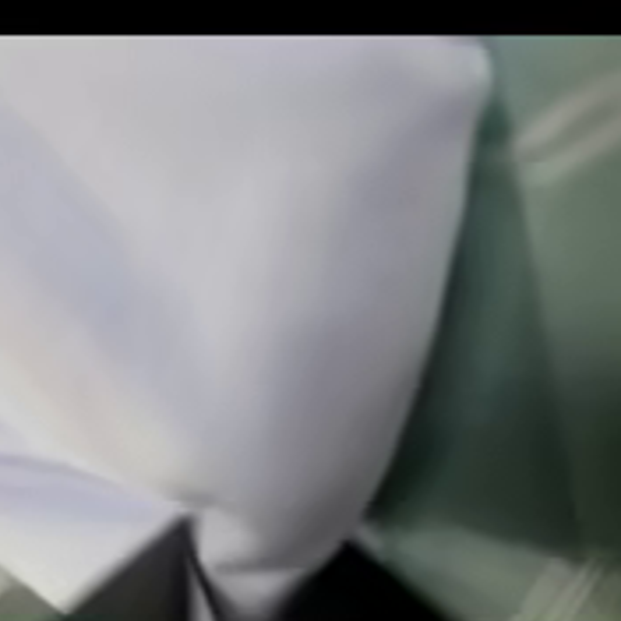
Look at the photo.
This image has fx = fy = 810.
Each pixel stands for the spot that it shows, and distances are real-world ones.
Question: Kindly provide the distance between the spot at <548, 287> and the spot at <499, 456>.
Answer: 1.5 inches

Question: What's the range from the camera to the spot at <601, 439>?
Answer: 5.0 inches

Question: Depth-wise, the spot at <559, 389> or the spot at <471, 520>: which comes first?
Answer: the spot at <559, 389>

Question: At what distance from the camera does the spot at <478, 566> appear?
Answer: 6.3 inches

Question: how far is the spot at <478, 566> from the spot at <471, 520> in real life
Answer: 0.4 inches

